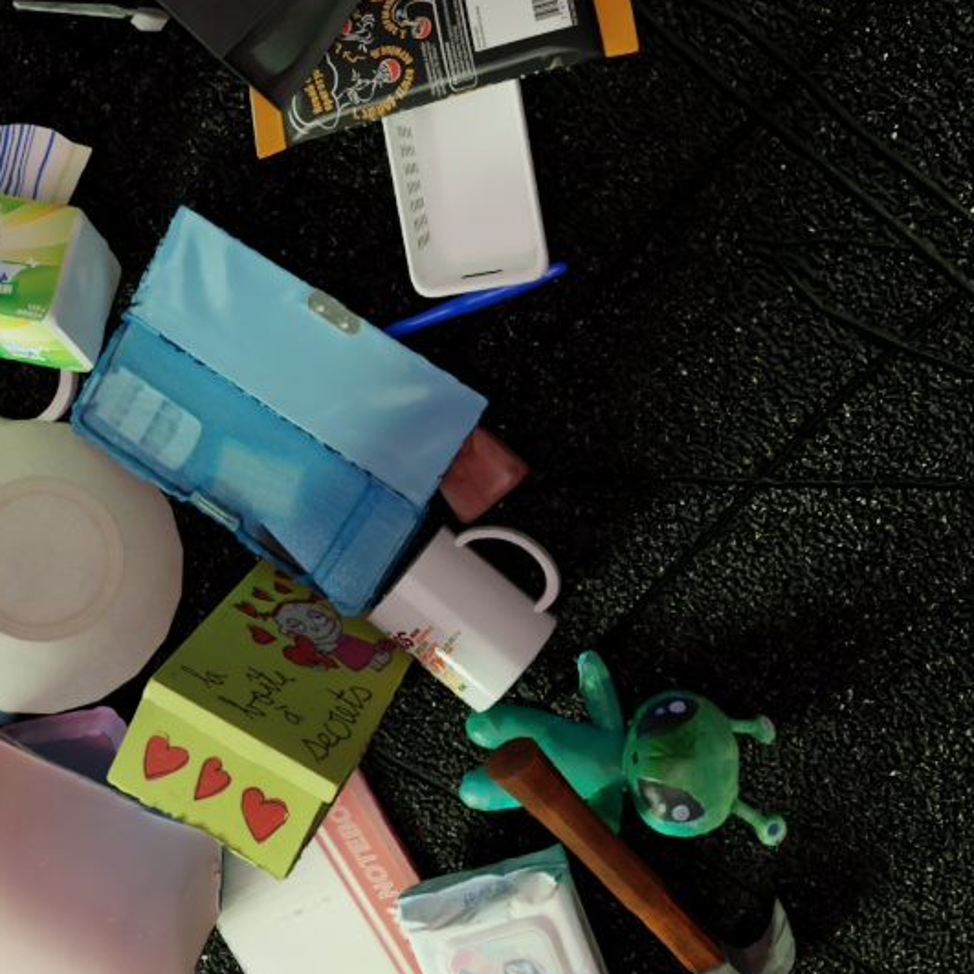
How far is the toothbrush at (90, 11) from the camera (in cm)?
96.2
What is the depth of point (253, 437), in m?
1.034
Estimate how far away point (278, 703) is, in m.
0.959
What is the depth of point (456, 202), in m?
0.962
